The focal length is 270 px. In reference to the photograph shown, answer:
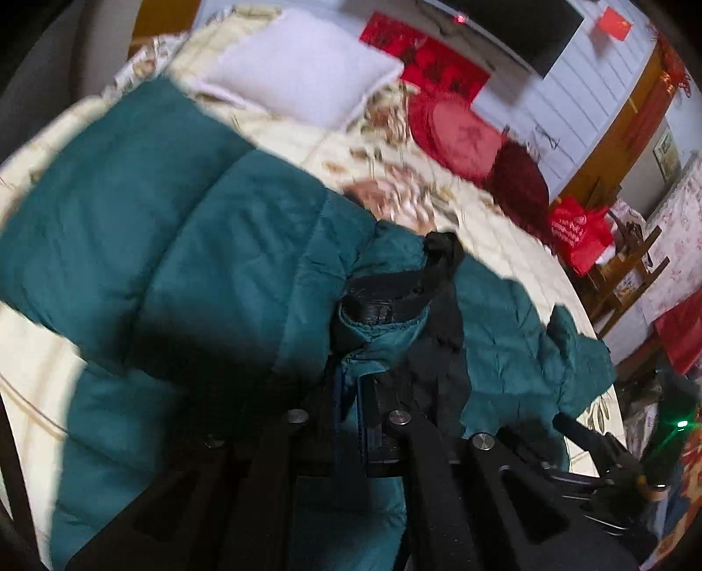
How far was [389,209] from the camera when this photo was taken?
36.5 cm

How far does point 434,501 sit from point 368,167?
479 mm

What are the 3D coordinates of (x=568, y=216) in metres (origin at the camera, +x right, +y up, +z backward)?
(1.056, 0.379, -0.956)

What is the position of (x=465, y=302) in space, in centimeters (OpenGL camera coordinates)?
(11.8, -0.8, -26.3)

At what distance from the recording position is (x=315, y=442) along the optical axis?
68 millimetres

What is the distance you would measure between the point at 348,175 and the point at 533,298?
0.392 meters

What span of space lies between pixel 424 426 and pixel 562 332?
0.326m

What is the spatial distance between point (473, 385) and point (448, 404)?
0.046 metres

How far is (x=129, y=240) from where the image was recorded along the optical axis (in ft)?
0.308

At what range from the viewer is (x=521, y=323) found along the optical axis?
279 mm

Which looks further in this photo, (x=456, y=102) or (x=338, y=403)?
(x=456, y=102)

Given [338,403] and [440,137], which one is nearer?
[338,403]

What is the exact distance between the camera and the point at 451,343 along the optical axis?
208 millimetres

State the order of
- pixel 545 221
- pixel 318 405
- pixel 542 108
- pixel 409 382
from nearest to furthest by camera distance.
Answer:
pixel 318 405, pixel 409 382, pixel 542 108, pixel 545 221

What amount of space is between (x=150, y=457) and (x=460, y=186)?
2.926 ft

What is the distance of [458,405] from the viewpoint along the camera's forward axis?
0.176 metres

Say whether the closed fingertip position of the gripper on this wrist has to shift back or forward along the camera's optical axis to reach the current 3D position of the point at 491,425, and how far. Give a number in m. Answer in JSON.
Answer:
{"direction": "forward", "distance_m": 0.051}

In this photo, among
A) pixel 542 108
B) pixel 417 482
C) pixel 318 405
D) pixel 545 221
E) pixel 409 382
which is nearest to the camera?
pixel 417 482

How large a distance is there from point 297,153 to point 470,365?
1.232 feet

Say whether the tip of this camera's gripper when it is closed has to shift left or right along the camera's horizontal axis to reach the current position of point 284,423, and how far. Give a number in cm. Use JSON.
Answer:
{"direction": "left", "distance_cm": 2.0}

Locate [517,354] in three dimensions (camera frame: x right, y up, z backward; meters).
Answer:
(0.181, -0.065, -0.248)

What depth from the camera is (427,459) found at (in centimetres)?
5.7

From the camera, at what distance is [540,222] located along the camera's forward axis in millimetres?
903

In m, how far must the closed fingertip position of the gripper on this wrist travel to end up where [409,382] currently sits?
0.066

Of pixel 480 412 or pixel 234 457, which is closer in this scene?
pixel 234 457

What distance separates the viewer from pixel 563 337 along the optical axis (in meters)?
0.266

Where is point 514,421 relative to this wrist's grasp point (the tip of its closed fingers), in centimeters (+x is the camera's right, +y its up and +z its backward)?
(15.1, -8.2, -6.5)
